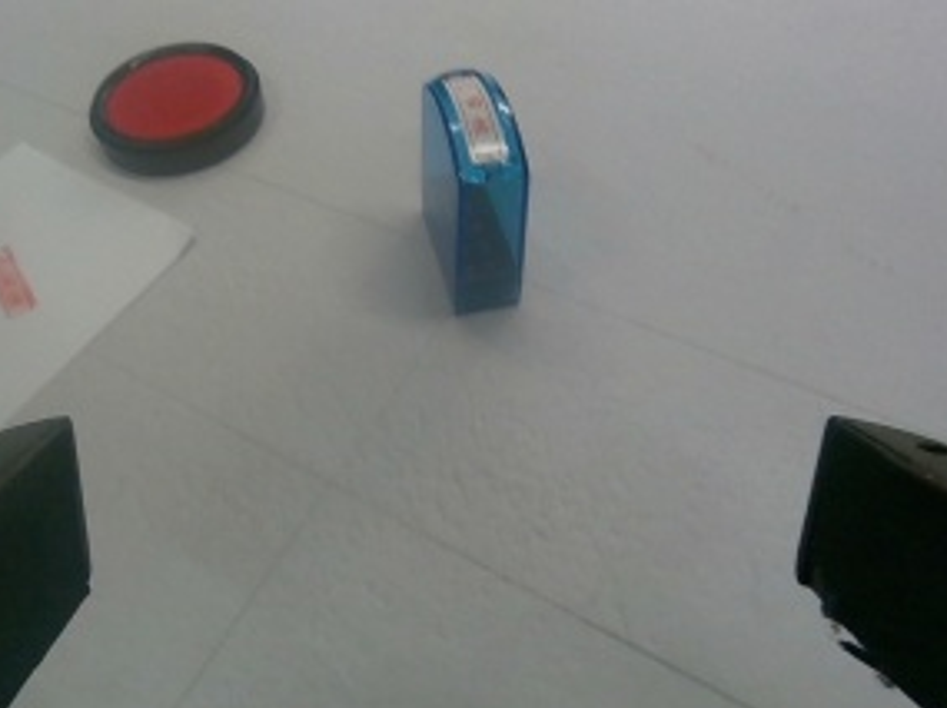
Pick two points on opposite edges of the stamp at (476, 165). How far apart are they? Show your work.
Physical size ≈ 6.9 cm
Edge pixels: (476, 71), (476, 310)
Apparent size = 310 − 71 = 239 px
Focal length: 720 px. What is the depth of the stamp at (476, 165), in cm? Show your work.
Depth = focal length × physical size ÷ apparent size = 720 × 6.9 ÷ 239 = 20.8 cm
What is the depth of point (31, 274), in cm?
25.9
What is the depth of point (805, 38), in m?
0.29
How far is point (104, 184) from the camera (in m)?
0.28
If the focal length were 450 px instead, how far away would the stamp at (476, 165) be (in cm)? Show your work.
Depth = focal length × physical size ÷ apparent size = 450 × 6.9 ÷ 239 = 13.0 cm
